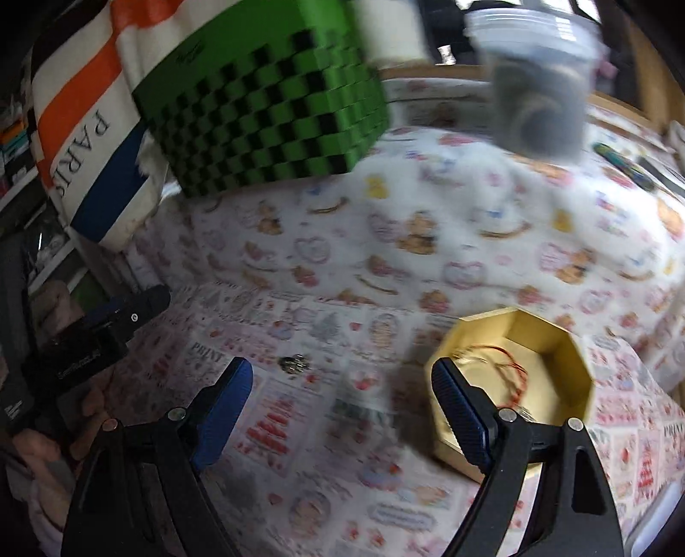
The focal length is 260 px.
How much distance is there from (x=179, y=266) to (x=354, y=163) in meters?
0.339

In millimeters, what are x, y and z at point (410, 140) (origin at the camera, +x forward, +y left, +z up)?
(169, -50, 110)

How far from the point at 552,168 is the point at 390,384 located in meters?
0.193

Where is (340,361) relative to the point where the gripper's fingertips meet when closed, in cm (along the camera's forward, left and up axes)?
(8.8, 0.3, -2.5)

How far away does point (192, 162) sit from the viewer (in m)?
0.174

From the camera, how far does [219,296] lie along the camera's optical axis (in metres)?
0.319

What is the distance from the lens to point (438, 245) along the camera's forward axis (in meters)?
0.181

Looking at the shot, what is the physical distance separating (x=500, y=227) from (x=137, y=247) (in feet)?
1.834

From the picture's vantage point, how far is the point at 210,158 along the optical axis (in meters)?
0.165

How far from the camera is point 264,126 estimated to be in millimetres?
135

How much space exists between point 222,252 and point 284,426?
8.18 inches

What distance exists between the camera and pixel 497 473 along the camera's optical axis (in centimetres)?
4.5

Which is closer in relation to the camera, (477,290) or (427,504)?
(427,504)

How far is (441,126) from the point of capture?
0.200m

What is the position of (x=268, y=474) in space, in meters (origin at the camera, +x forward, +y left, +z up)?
(0.152, 0.054, -0.135)

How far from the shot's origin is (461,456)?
4.42 inches

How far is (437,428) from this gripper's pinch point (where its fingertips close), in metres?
0.066

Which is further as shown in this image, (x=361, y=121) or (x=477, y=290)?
(x=477, y=290)

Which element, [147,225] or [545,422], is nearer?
[545,422]

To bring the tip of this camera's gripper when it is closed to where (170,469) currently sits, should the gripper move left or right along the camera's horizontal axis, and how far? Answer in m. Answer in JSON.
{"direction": "left", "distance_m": 0.045}

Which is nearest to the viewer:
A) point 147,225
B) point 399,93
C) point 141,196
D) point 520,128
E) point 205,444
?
point 205,444

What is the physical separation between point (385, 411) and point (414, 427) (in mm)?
25

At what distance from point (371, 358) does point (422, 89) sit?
0.829 ft

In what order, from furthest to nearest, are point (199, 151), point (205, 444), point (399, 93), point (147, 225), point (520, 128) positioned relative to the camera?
1. point (147, 225)
2. point (399, 93)
3. point (199, 151)
4. point (520, 128)
5. point (205, 444)

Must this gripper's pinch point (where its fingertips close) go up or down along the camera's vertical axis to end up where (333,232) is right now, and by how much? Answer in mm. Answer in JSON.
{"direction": "up", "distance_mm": 83}

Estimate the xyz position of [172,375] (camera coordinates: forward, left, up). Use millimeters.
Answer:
(233, 186, -94)

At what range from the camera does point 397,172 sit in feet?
0.504
